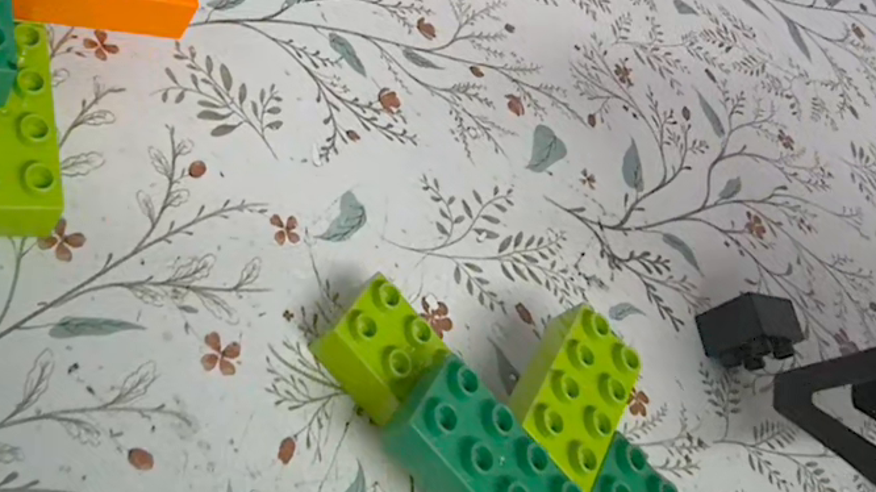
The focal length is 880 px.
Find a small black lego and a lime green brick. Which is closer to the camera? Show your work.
Small black lego: at (747, 330), depth ≈ 41.0 cm
Lime green brick: at (1, 192), depth ≈ 26.1 cm
Depths: 26.1 < 41.0
Answer: lime green brick
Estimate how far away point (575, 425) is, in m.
0.31
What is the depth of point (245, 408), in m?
0.29
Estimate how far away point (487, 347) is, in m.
0.35
